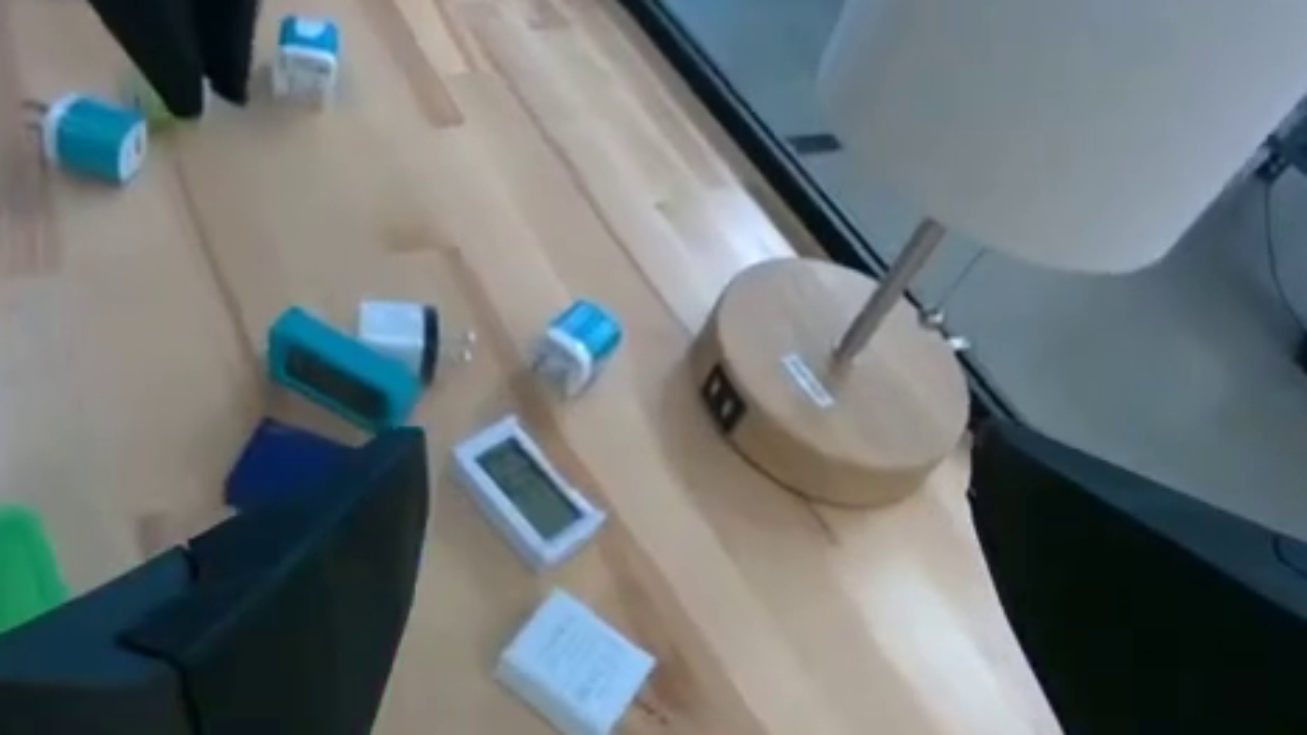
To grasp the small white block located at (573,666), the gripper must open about 4.5 centimetres.
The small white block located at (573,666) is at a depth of 32.4 centimetres.
